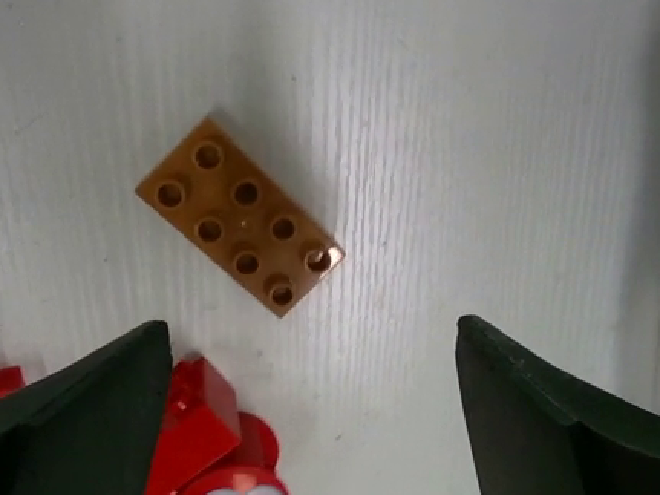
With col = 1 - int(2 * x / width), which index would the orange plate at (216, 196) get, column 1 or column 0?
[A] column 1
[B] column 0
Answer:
[A]
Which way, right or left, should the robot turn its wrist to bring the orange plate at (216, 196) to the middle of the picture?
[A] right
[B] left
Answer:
[B]
